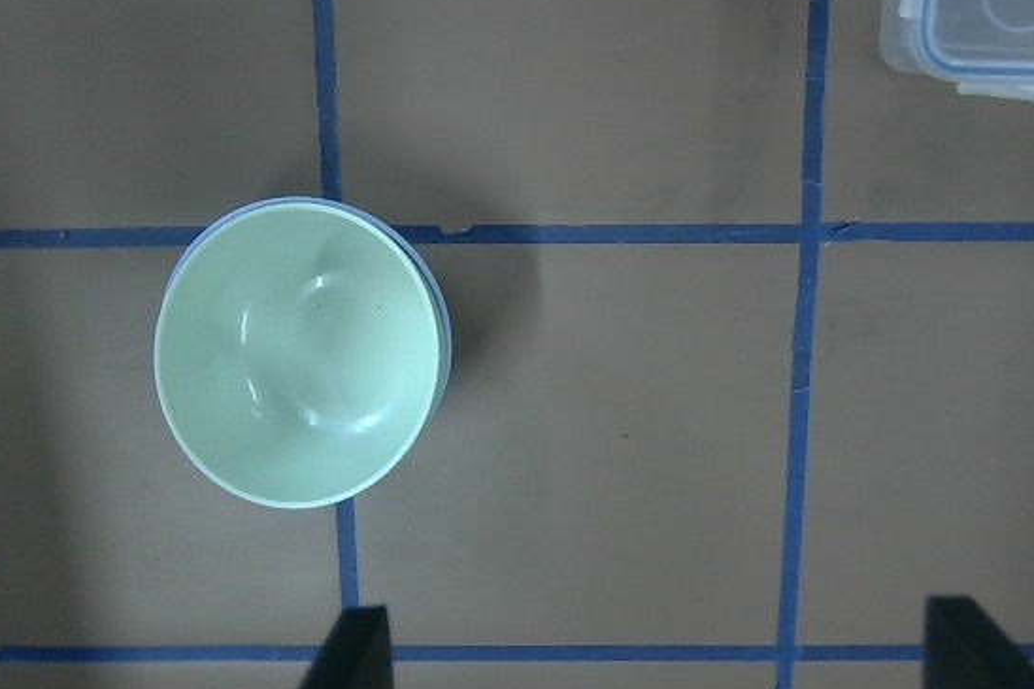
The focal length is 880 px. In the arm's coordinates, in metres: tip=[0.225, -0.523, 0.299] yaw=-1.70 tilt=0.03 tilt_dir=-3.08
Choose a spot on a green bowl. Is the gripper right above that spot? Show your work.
Green bowl: pixel (304, 342)
Going straight down, the gripper lands at: (611, 343)
Gap right in the image ≈ -0.157 m
Gap up in the image ≈ 0.007 m
Image right, in the arm's axes = (cos(yaw), sin(yaw)) = (cos(-1.70), sin(-1.70)) = (-0.129, -0.992)
Image up, in the arm's axes = (-sin(yaw), cos(yaw)) = (0.992, -0.129)
Move = gap right × image right + gap up × image up = -0.157 × (-0.129, -0.992) + 0.007 × (0.992, -0.129) = (0.027, 0.155) m
Target = tip + move = (0.225, -0.523) + (0.027, 0.155) = (0.252, -0.368) m
Length of the move = √(0.027² + 0.155²) = 0.157 m
Lined up (within 0.02 m)? 0.157 ≥ 0.02, so no
